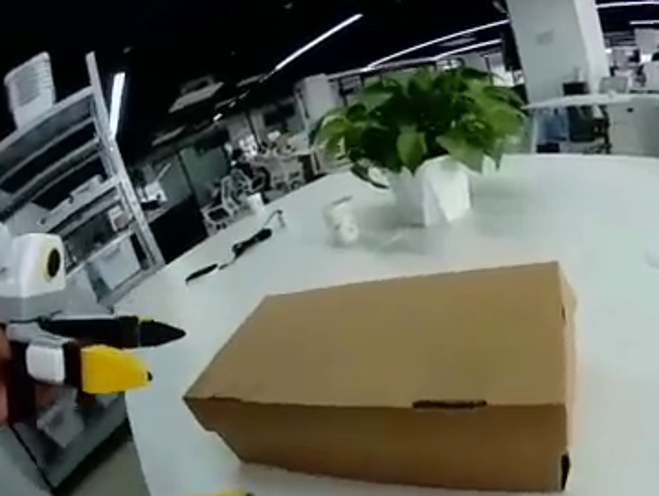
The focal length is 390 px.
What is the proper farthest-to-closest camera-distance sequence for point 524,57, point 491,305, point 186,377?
point 524,57 → point 186,377 → point 491,305

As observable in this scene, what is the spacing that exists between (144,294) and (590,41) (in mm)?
6002

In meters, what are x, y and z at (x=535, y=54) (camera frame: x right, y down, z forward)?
(2.711, -3.036, 4.632)

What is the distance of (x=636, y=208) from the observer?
0.496 m

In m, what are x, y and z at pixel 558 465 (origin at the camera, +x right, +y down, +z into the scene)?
(0.125, 0.121, 0.163)

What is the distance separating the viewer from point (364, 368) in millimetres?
235

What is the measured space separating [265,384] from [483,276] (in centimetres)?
18.6

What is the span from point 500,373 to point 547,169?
0.845m

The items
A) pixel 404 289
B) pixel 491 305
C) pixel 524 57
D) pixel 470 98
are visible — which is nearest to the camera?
pixel 491 305

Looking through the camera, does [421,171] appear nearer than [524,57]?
Yes

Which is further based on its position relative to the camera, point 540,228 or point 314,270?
point 314,270

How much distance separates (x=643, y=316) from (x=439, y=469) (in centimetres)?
25.8

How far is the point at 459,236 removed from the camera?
2.033ft

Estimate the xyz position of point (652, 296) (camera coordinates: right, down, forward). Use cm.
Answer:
(32.9, 3.7, 29.6)

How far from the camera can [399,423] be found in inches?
7.74

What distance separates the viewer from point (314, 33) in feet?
18.061

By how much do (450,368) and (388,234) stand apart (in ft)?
1.837

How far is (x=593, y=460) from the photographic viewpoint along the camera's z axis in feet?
0.592

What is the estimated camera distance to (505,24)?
4994 mm

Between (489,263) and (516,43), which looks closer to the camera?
(489,263)

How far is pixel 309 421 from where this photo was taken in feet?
0.768

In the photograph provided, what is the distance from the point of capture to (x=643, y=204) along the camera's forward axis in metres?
0.498

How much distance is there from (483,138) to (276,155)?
523.8 centimetres
